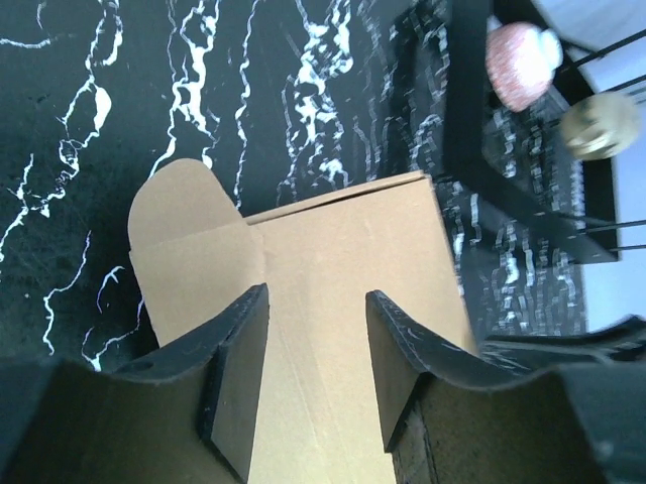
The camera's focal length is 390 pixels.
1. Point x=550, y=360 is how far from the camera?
Roughly 28.8 cm from the viewpoint.
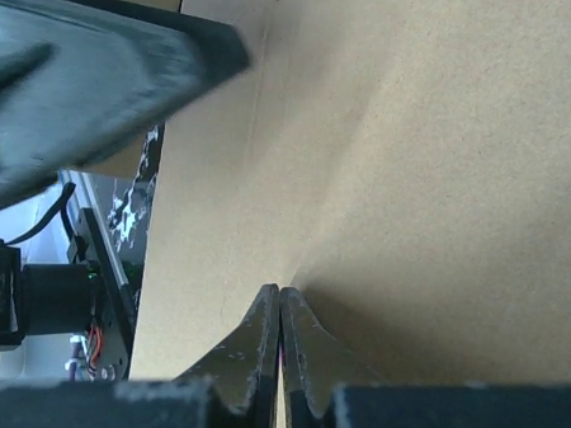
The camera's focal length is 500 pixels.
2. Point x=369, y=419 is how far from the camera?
Roughly 3.2 cm from the viewpoint.
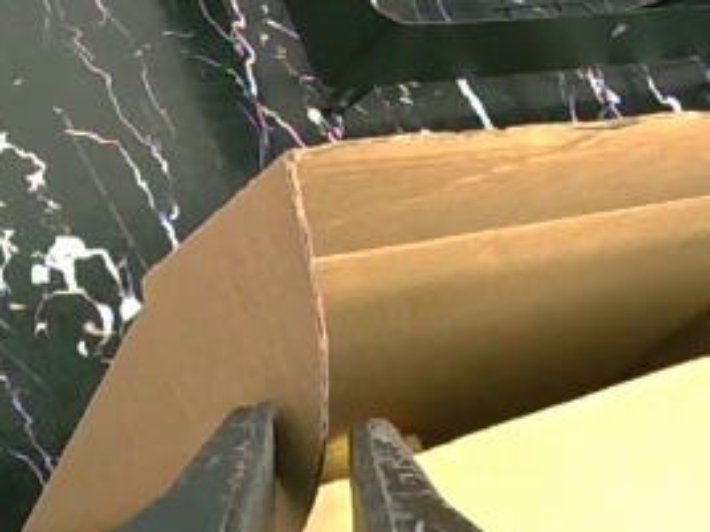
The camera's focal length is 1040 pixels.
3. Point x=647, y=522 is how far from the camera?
Roughly 20.6 cm from the viewpoint.
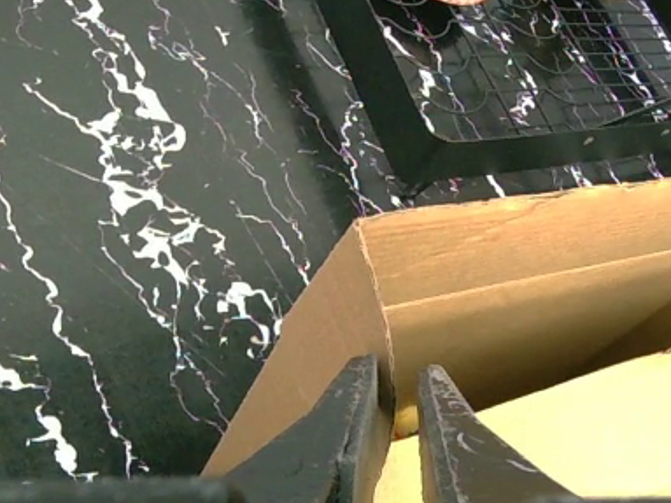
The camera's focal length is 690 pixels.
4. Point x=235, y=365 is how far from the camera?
Roughly 37.4 cm from the viewpoint.
